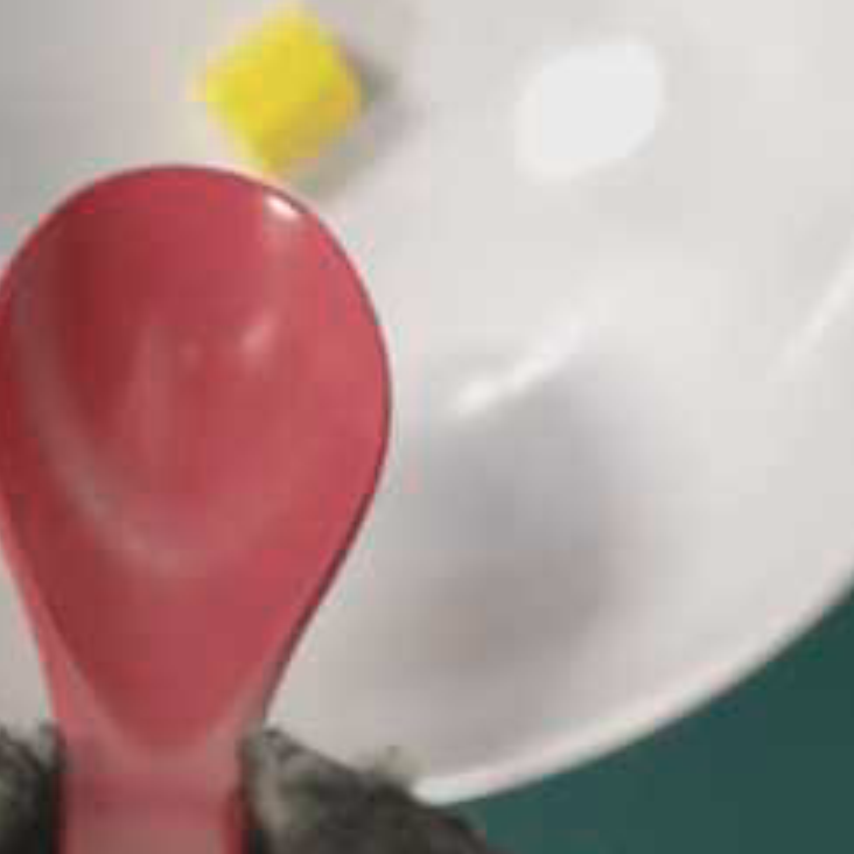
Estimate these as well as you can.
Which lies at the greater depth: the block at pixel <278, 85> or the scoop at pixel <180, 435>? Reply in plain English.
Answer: Of the block at pixel <278, 85> and the scoop at pixel <180, 435>, the one with the larger depth is the block.
